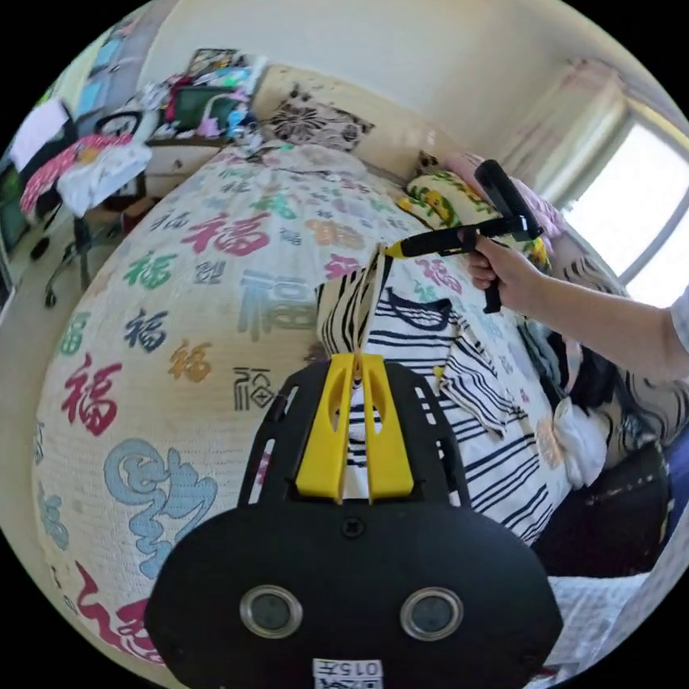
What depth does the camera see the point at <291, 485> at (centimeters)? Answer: Close to 6.2 cm.
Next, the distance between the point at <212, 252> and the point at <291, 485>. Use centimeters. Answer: That's roughly 47.6 cm.
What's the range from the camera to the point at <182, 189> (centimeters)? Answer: Roughly 50.8 cm.
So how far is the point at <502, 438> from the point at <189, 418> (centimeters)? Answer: About 54.7 cm.
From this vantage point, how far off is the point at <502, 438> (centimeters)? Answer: Looks like 37.4 cm.
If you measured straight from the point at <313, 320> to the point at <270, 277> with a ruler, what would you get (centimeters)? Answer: That's roughly 12.5 cm.
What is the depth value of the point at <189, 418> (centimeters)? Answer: Its depth is about 23.2 cm.
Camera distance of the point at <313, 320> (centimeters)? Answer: About 38.9 cm.
